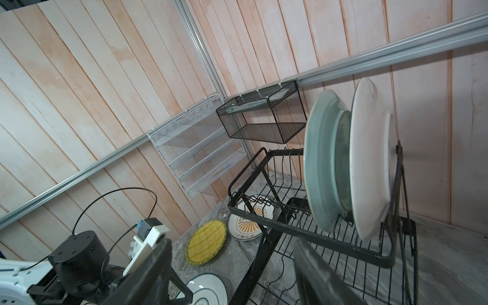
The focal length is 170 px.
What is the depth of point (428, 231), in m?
0.380
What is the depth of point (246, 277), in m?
0.412
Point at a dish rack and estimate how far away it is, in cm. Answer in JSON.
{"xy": [194, 144], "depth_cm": 76.7}
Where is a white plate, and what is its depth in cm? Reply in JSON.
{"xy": [373, 134], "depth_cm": 17.6}
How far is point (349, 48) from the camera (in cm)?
38.1
